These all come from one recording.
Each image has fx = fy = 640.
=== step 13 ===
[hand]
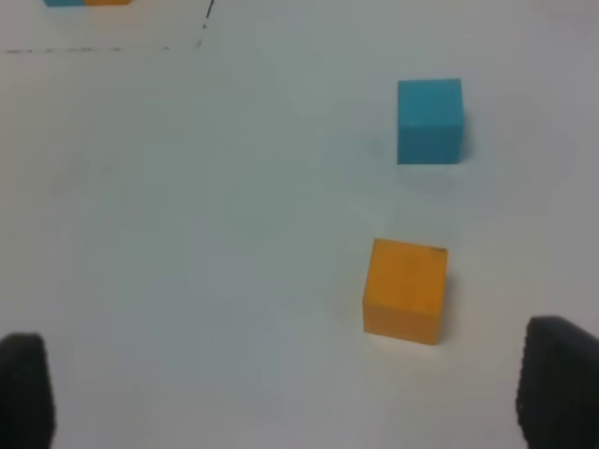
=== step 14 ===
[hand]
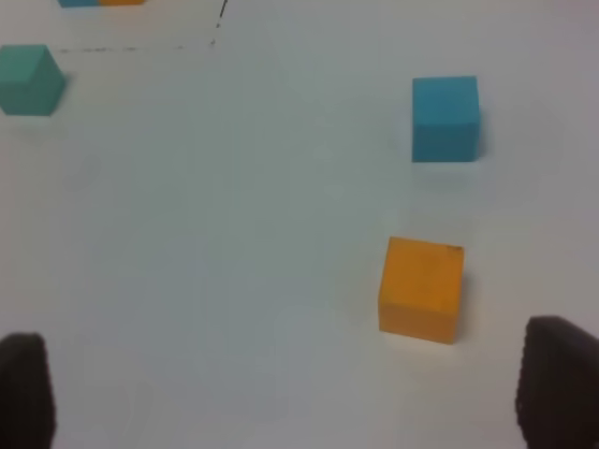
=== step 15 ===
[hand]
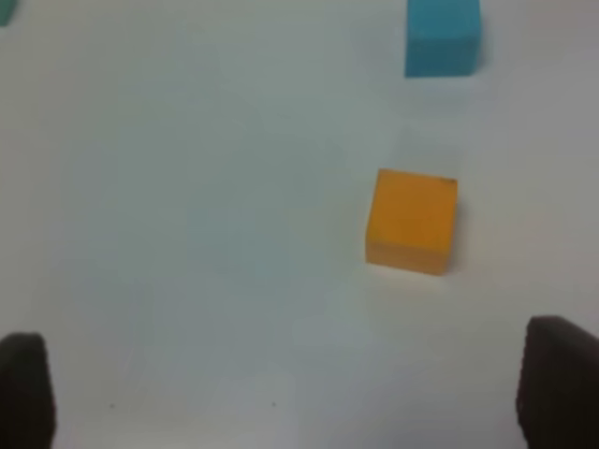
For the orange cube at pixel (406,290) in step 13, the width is 1.6 inches.
